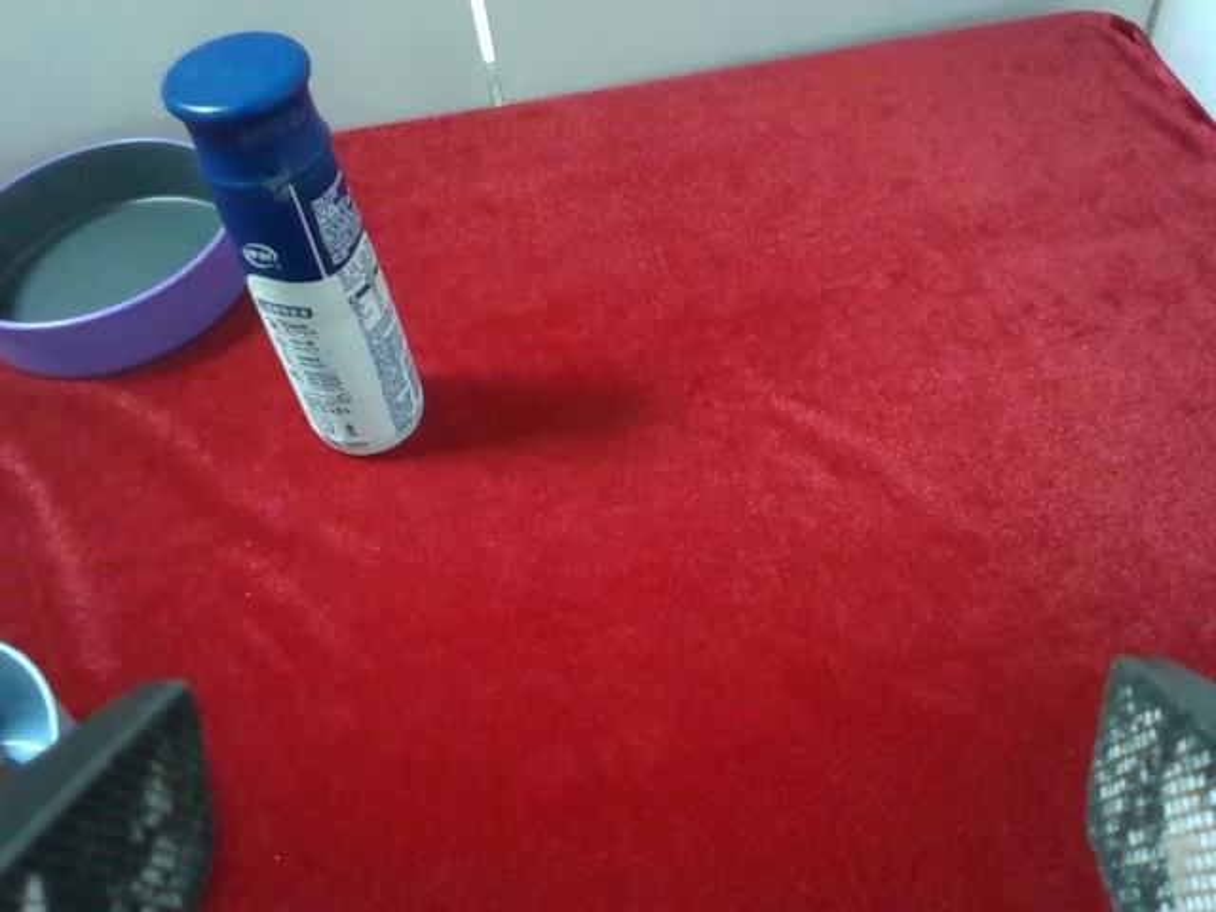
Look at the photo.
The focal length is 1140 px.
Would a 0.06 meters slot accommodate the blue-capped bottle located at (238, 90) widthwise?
yep

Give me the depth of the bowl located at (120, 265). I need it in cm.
58.9 centimeters

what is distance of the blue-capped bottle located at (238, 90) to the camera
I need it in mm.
370 millimeters

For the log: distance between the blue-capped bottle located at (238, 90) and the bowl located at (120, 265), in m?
0.255 meters

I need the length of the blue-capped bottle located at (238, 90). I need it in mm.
173 millimeters

